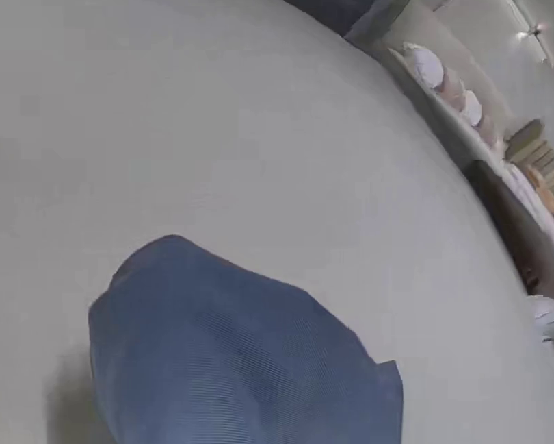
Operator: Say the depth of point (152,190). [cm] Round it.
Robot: 26 centimeters
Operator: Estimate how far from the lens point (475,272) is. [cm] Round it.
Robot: 61 centimeters
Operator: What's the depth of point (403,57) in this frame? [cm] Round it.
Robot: 276 centimeters
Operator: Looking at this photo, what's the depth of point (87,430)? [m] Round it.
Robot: 0.14 meters
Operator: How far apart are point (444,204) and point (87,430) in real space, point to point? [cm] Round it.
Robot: 73 centimeters
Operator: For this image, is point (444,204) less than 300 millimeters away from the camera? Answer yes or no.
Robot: No
